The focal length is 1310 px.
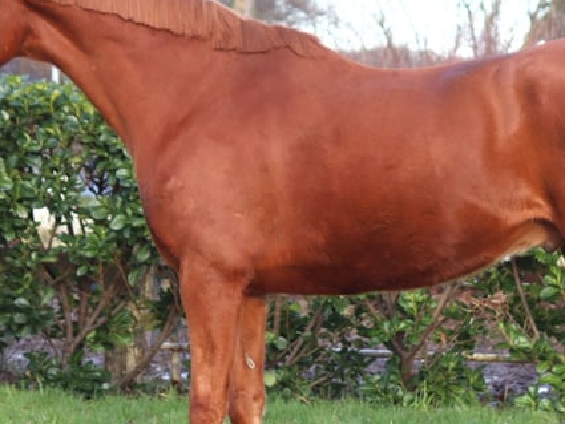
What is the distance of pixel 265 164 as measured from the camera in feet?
18.1

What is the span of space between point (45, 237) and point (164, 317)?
3.20ft

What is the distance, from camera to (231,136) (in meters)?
5.59

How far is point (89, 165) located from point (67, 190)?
0.23 metres

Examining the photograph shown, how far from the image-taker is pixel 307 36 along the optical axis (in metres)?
5.84

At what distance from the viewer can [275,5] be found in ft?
116

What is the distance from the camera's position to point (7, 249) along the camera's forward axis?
909cm

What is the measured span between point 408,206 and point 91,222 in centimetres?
392

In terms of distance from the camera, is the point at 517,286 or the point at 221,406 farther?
the point at 517,286

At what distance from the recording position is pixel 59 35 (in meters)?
5.94

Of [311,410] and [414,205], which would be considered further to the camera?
[311,410]

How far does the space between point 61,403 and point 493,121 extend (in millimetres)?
3894

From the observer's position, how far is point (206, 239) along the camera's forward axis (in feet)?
17.9

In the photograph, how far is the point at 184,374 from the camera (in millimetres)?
9319

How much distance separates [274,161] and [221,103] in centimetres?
39

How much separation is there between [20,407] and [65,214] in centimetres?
142

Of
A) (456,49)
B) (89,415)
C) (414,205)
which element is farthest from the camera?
(456,49)

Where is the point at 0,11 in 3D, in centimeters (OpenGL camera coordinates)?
(-123, 88, -581)

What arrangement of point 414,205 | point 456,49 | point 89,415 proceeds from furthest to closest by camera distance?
point 456,49 > point 89,415 > point 414,205

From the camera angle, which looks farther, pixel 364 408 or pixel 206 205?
pixel 364 408

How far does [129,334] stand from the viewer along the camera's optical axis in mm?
8891

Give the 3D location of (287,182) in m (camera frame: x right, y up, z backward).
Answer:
(0.02, 0.12, -5.51)

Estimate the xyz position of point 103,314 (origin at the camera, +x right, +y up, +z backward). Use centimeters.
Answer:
(-122, -70, -897)
